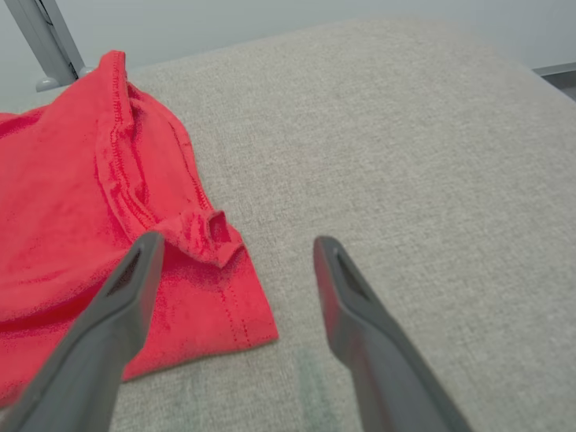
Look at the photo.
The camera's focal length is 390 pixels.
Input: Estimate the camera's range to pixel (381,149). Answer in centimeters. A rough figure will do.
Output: 24 cm
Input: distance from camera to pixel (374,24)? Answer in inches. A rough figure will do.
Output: 14 in
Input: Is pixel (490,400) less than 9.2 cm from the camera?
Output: Nope
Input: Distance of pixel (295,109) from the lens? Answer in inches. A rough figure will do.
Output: 10 in
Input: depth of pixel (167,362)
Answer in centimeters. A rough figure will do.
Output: 15 cm
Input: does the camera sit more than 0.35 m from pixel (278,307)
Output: Nope
